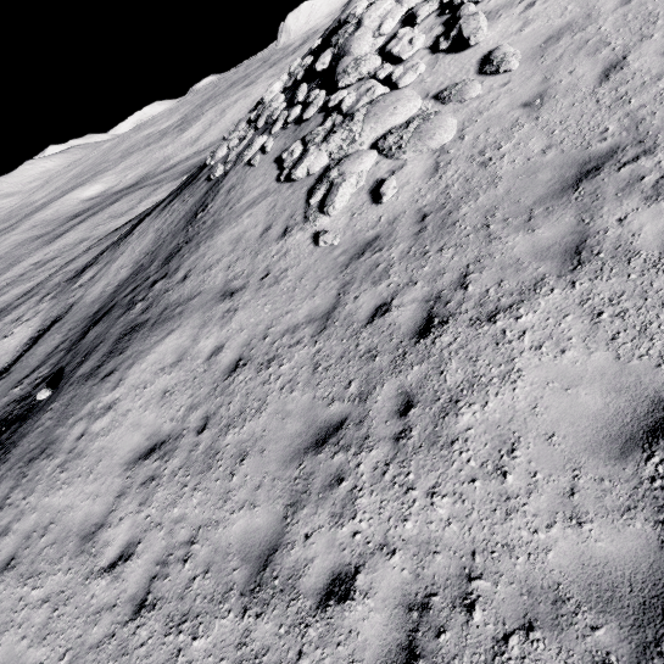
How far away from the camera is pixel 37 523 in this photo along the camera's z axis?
803cm

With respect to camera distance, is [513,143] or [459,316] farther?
[513,143]

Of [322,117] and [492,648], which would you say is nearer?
[492,648]

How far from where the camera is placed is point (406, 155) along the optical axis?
29.6 ft

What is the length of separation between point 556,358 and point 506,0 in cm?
1039

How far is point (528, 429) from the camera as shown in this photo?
432cm

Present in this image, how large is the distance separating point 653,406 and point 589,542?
151cm

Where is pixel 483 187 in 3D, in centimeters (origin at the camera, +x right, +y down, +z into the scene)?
(281, -268, 730)

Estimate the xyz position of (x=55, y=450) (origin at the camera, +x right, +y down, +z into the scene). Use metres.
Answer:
(-6.74, 2.89, 9.50)

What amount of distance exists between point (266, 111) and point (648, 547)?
18946 mm

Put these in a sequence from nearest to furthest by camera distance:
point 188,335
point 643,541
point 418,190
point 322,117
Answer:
point 643,541
point 418,190
point 188,335
point 322,117

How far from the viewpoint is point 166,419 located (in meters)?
8.22

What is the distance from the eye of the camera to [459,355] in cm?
535

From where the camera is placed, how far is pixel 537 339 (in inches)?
192

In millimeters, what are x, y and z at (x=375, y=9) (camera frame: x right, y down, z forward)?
(1416, -10365, 12892)

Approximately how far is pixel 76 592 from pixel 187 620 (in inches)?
107

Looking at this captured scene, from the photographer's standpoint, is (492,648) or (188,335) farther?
(188,335)

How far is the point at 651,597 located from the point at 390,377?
355cm

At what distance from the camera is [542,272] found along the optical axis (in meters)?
5.43

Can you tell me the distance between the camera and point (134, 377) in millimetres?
9921

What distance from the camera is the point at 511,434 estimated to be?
4.39 meters

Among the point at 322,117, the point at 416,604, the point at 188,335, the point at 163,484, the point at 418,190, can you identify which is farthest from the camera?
the point at 322,117

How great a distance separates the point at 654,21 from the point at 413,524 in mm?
9448
